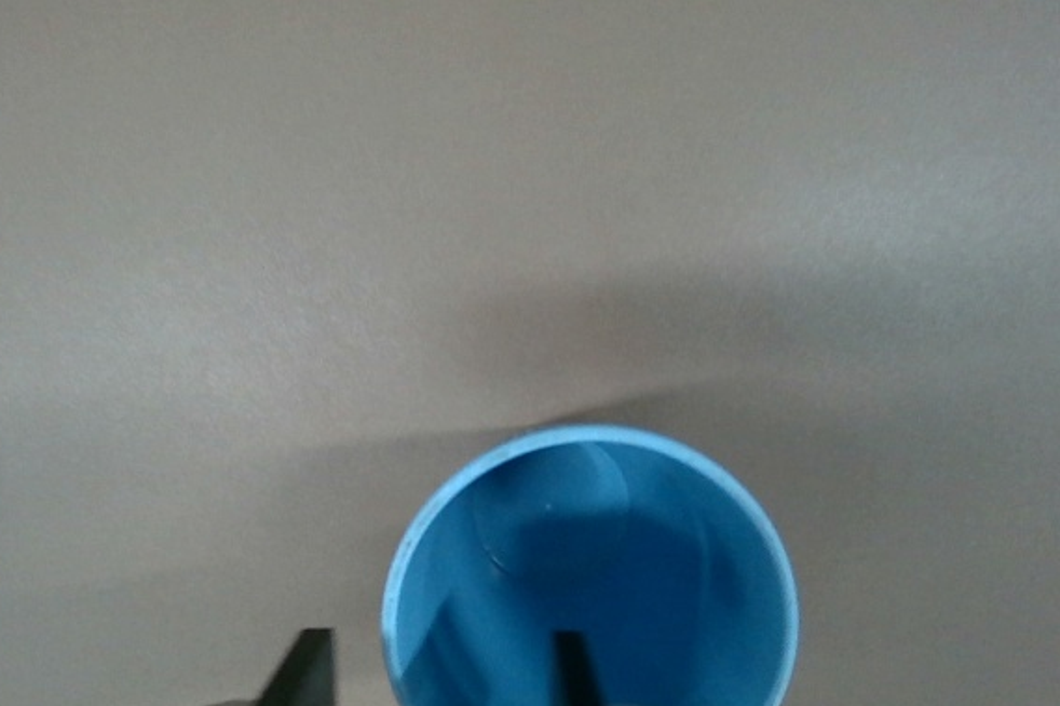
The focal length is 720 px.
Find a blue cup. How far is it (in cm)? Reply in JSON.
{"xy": [604, 531], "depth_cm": 23.2}
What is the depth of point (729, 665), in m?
0.16
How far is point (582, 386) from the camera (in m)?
0.23
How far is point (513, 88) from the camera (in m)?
0.22
